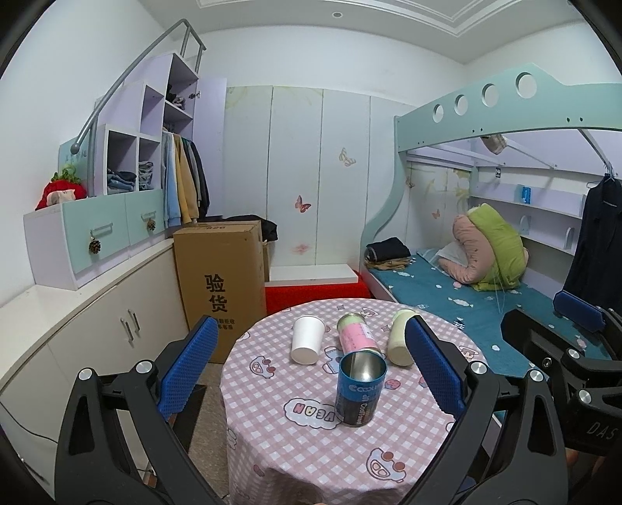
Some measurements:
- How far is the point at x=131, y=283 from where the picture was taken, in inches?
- The depth is 28.7 inches.
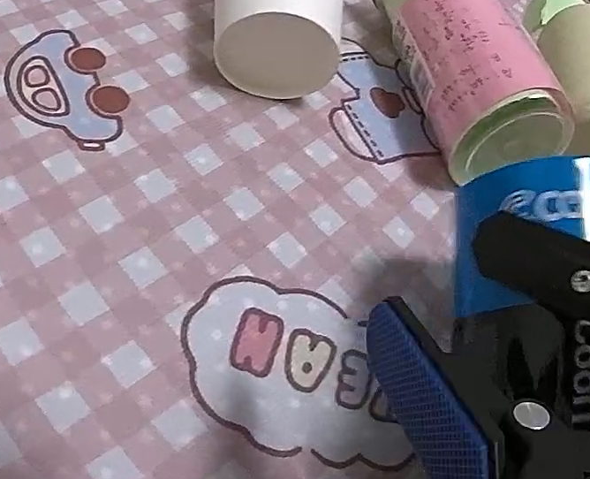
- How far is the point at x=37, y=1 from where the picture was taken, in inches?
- The depth is 8.6 inches.
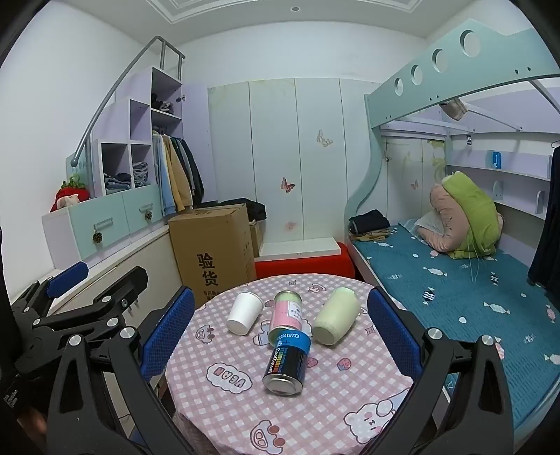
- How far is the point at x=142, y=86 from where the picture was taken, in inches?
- The depth is 42.3 inches.
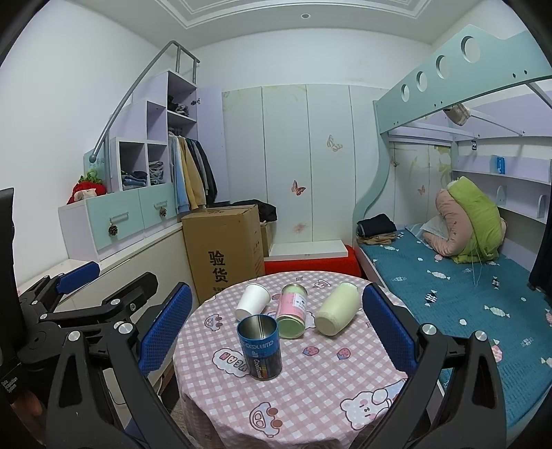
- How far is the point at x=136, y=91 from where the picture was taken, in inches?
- The depth is 48.1 inches.
